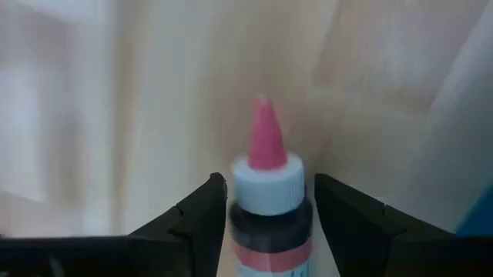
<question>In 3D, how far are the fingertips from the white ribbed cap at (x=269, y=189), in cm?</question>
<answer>1.5</answer>
